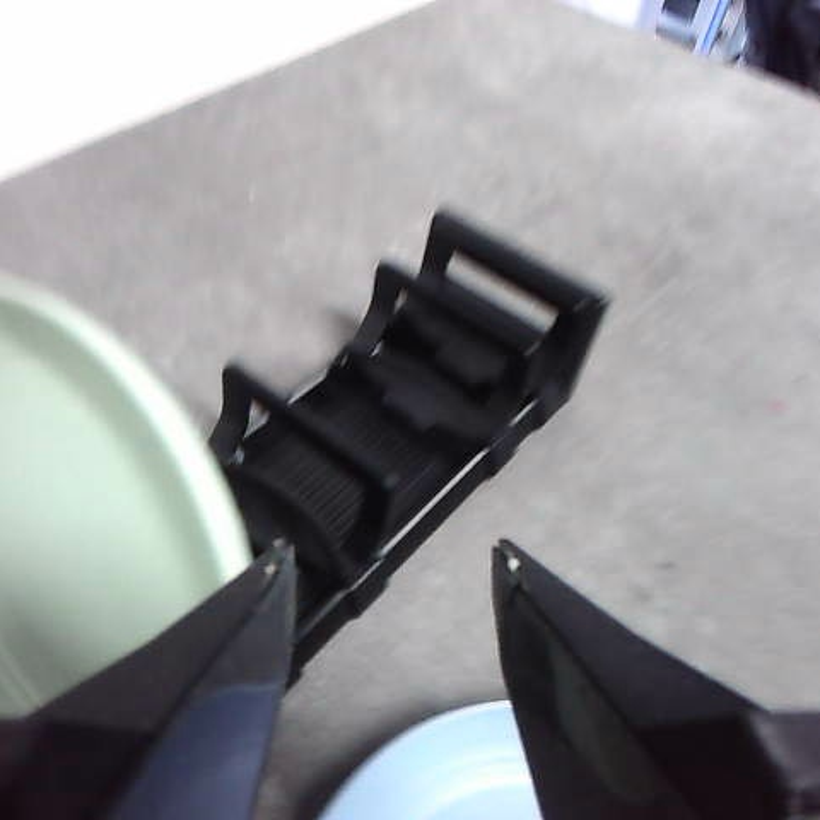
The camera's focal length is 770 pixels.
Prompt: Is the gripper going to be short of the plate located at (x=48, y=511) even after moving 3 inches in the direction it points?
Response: Yes.

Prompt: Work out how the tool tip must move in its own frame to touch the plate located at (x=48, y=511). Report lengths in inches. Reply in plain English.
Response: You'd move 4.8 inches left, 2.3 inches down and 5.2 inches forward.

